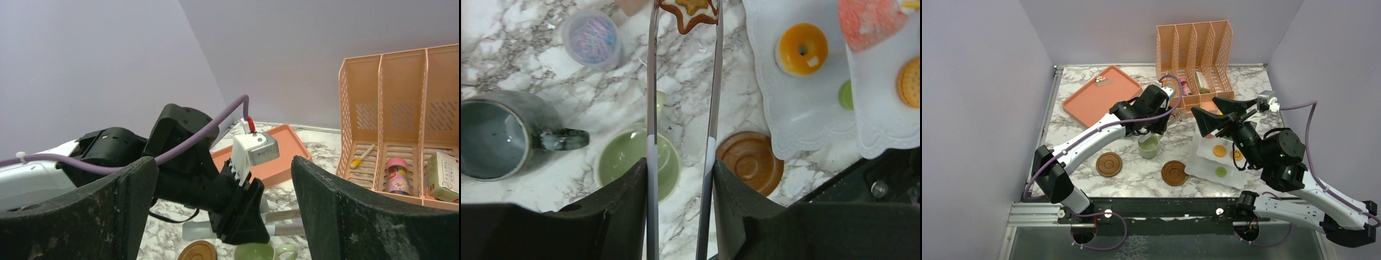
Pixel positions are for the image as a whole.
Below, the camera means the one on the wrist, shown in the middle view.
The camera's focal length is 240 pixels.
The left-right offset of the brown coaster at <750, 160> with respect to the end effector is 9 cm to the right.
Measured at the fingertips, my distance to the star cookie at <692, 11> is 10 cm.
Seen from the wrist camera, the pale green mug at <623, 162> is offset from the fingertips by 8 cm to the left.
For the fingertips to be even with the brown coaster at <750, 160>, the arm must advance 11 cm.
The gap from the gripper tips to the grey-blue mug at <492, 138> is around 25 cm.
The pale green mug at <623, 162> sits 29 cm from the camera.
